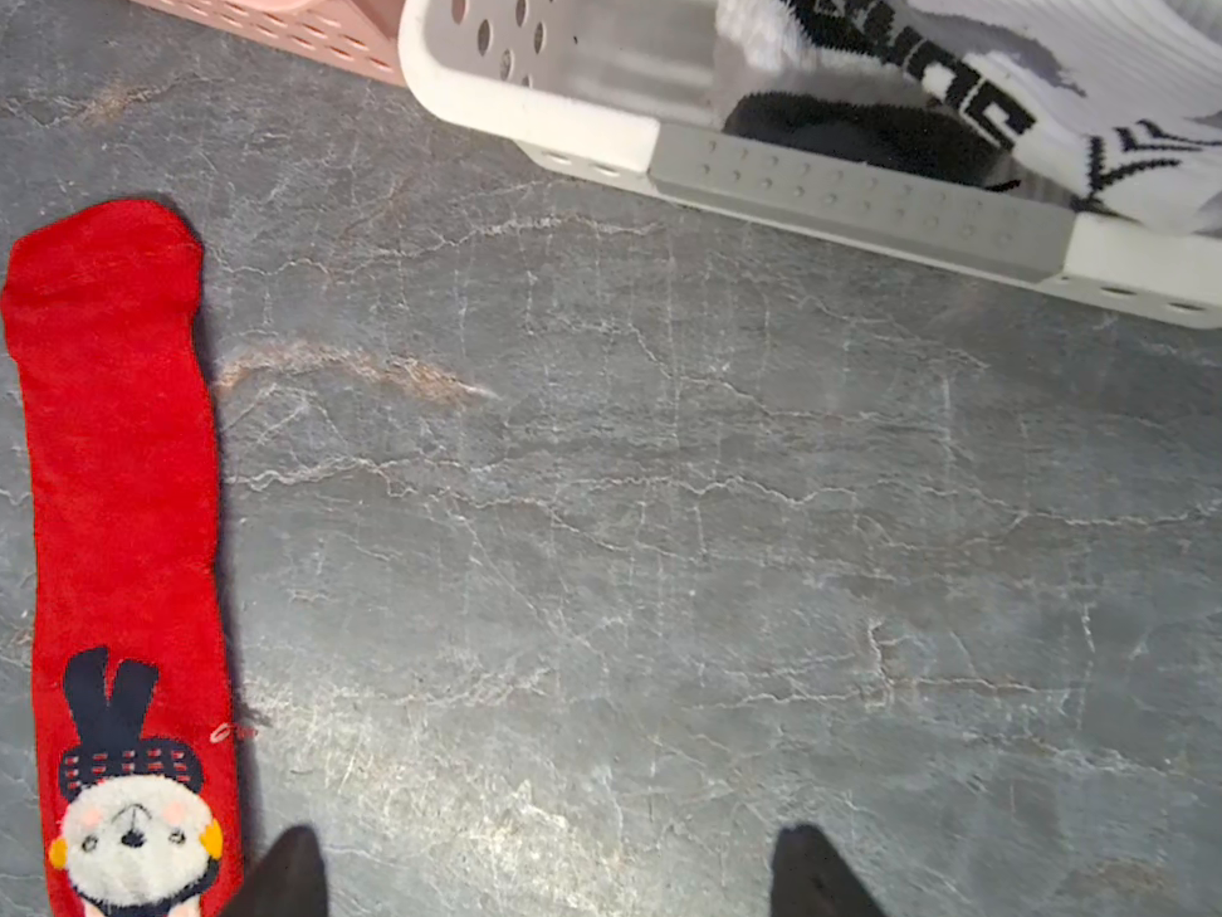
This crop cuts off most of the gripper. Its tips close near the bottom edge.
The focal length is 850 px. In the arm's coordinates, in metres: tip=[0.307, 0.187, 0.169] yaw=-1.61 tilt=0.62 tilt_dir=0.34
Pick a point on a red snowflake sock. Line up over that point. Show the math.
Red snowflake sock: pixel (103, 277)
Where the gripper would land: (684, 650)
Offset right in the picture ≈ -0.209 m
Offset up in the picture ≈ 0.114 m
Picture right, in the arm's axes = (cos(yaw), sin(yaw)) = (cos(-1.61), sin(-1.61)) = (-0.039, -0.999)
Picture up, in the arm's axes = (-sin(yaw), cos(yaw)) = (0.999, -0.039)
Move = offset right × picture right + offset up × picture up = -0.209 × (-0.039, -0.999) + 0.114 × (0.999, -0.039) = (0.122, 0.204) m
New position = tip + move = (0.307, 0.187) + (0.122, 0.204) = (0.429, 0.391) m
Distance to move = √(0.122² + 0.204²) = 0.238 m
Lined up before moving (within 0.02 m)? 0.238 ≥ 0.02, so no
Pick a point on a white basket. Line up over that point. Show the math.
White basket: pixel (556, 15)
Where the gripper would land: (684, 650)
Offset right in the picture ≈ -0.034 m
Offset up in the picture ≈ 0.175 m
Picture right, in the arm's axes = (cos(yaw), sin(yaw)) = (cos(-1.61), sin(-1.61)) = (-0.039, -0.999)
Picture up, in the arm's axes = (-sin(yaw), cos(yaw)) = (0.999, -0.039)
Move = offset right × picture right + offset up × picture up = -0.034 × (-0.039, -0.999) + 0.175 × (0.999, -0.039) = (0.176, 0.027) m
New position = tip + move = (0.307, 0.187) + (0.176, 0.027) = (0.483, 0.214) m
Distance to move = √(0.176² + 0.027²) = 0.178 m
Lined up before moving (within 0.02 m)? 0.178 ≥ 0.02, so no
